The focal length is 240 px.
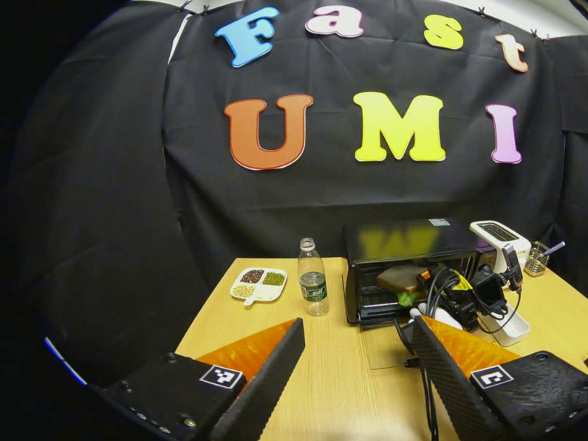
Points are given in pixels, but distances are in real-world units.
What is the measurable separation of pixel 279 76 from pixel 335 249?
734 mm

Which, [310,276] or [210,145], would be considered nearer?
[310,276]

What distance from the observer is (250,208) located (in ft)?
2.734

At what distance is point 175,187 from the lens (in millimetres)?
804

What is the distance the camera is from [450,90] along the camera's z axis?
0.603m

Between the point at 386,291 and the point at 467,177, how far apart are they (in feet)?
1.933

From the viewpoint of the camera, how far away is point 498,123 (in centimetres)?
57.6

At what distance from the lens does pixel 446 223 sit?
504 millimetres

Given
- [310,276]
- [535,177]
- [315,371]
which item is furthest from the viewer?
[535,177]

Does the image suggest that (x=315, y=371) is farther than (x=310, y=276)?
No

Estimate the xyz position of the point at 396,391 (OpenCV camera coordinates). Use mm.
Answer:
(145, 340, 275)

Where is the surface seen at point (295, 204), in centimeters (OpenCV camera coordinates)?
(0.2, -6.3, 80.9)

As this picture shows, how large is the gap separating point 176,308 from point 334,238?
71.6 centimetres

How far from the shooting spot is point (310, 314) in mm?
518

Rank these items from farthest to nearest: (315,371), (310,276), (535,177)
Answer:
(535,177), (310,276), (315,371)

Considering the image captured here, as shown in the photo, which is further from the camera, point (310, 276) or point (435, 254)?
point (310, 276)

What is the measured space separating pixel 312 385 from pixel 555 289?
28.41 inches

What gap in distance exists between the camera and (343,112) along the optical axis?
2.296 feet

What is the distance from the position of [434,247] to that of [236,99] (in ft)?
2.623

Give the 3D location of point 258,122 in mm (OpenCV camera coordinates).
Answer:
(-139, -369, 740)

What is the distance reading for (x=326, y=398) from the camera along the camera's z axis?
0.960 ft

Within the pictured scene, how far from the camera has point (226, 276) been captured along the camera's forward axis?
71.0 cm

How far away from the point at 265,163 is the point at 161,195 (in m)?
0.408
